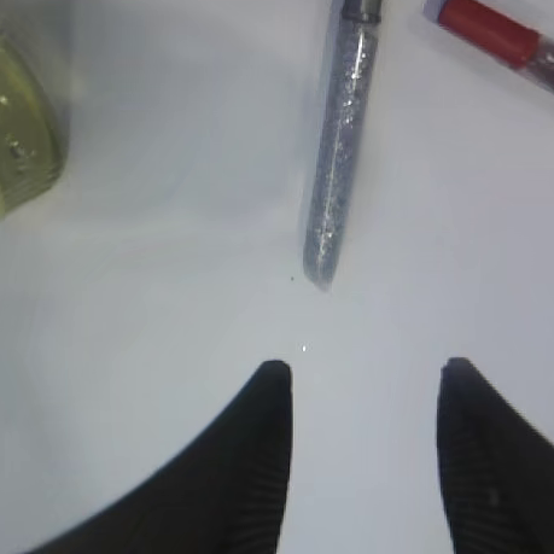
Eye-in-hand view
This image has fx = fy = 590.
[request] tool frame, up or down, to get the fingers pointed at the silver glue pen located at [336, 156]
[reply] up
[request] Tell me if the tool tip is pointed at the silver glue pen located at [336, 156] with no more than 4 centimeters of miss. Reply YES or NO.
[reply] YES
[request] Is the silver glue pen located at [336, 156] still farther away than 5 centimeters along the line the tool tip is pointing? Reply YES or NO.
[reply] YES
